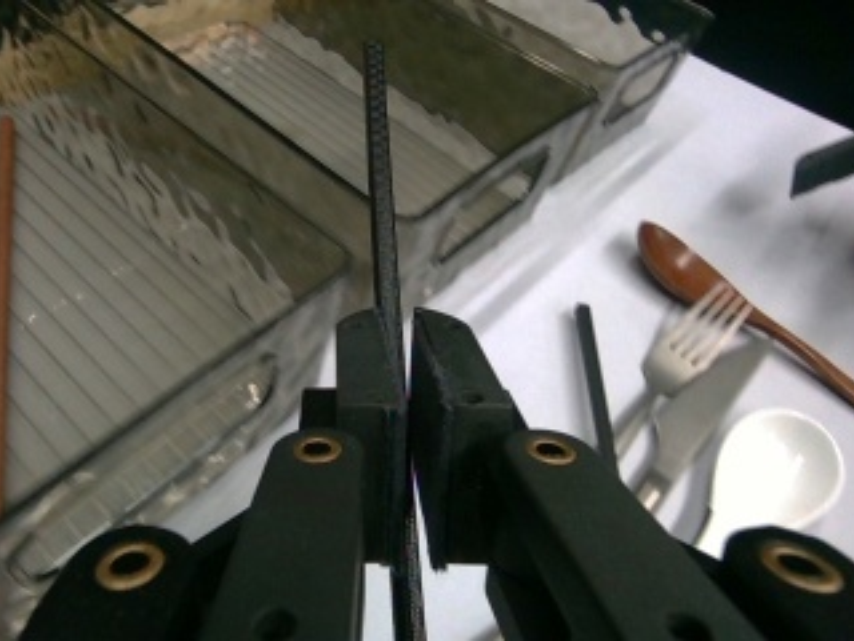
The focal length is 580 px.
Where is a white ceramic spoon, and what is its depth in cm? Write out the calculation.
Pixel: (780, 474)
Opposite edges: (716, 473), (830, 502)
Apparent span = √((830 - 716)² + (502 - 473)²) = 118 px
True span ≈ 4.6 cm
Depth = focal length · true span / apparent span = 580 · 4.6 / 118 = 22.6 cm
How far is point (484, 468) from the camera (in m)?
0.077
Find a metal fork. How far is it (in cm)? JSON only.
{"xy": [687, 345], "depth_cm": 28.5}
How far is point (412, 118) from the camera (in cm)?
35.8
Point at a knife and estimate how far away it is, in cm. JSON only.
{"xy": [689, 417], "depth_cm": 25.6}
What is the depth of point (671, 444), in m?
0.246
